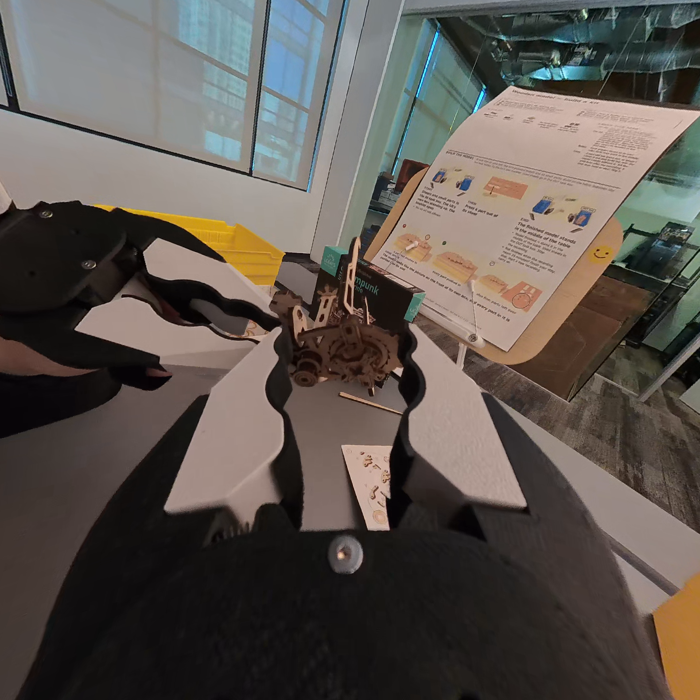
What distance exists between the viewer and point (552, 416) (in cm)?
211.5

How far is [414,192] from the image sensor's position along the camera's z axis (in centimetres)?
52.6

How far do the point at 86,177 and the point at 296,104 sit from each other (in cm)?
191.8

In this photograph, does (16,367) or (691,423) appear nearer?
(16,367)

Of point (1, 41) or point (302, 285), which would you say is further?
point (1, 41)

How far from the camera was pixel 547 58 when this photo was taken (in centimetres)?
310.0

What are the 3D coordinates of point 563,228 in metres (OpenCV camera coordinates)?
(0.286, -0.162, 0.393)

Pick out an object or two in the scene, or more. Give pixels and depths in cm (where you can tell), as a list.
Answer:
- dark kit box (382, 293): 44.2 cm
- thin wooden stick (369, 402)
- pale punched-out parts sheet (373, 485): 32.3 cm
- wooden model (342, 346): 14.5 cm
- instruction board (511, 227): 42.8 cm
- yellow bin (242, 242)

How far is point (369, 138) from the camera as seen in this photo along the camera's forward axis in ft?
10.258

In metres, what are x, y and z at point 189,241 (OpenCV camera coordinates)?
(-0.093, -0.063, 0.170)

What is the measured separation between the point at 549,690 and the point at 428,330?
2852mm

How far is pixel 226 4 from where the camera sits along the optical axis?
7.014 feet

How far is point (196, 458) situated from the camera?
7.1 cm

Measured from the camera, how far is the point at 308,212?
3452mm

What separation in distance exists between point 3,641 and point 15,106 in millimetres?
2897

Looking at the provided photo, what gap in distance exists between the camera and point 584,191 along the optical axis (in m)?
0.387

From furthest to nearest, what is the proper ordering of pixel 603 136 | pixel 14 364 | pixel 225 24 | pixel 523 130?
1. pixel 225 24
2. pixel 523 130
3. pixel 603 136
4. pixel 14 364

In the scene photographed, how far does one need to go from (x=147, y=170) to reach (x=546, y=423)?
3.485 meters
